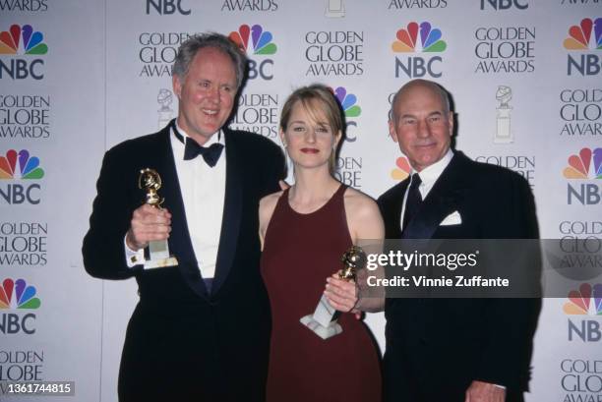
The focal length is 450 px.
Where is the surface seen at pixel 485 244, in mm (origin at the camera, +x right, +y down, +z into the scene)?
(869, 204, 2137)

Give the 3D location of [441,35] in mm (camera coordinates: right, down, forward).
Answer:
(1056, -1245, 3418)

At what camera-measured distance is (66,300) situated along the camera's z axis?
11.8 feet

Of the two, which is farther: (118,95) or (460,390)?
(118,95)

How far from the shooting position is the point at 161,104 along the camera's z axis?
11.7 ft

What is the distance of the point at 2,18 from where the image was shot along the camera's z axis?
3.64m

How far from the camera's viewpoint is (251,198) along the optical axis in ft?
8.02

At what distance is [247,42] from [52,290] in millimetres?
2497

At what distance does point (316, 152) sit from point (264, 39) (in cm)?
153

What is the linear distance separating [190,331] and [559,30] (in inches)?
130

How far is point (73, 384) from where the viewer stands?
11.8 ft

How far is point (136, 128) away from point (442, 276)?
2601mm

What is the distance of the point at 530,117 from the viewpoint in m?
3.38

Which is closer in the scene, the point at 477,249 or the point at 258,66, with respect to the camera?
the point at 477,249

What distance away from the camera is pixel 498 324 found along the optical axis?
206 centimetres

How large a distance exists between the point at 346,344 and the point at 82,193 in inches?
99.3

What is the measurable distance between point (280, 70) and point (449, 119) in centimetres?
154

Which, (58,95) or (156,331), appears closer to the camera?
(156,331)

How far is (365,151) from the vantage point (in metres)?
3.48

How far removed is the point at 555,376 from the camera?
11.0 feet

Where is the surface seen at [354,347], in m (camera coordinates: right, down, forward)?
(0.27, 0.74, 2.29)
